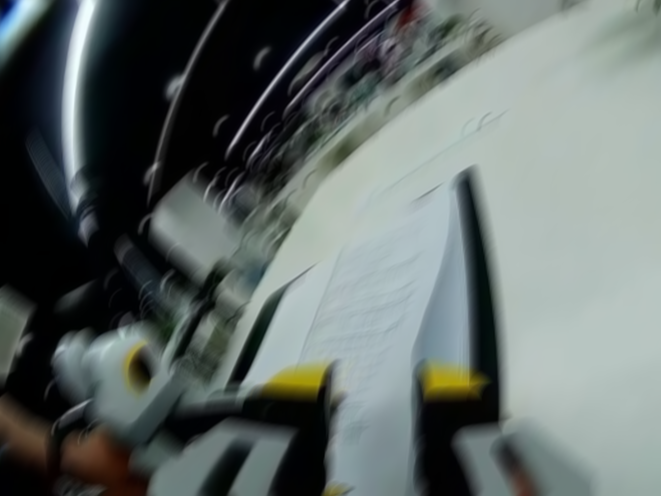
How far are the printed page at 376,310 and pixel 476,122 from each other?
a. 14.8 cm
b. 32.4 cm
b.
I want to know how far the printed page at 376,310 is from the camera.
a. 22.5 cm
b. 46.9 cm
a.
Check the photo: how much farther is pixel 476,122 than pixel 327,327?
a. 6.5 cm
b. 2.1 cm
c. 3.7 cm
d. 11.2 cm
a.
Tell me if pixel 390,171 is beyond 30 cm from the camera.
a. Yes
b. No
a.
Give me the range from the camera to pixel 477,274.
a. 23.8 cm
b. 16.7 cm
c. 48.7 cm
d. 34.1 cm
b.
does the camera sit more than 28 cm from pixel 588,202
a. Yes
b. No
b.
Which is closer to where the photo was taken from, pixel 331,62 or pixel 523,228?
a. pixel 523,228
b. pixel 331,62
a.
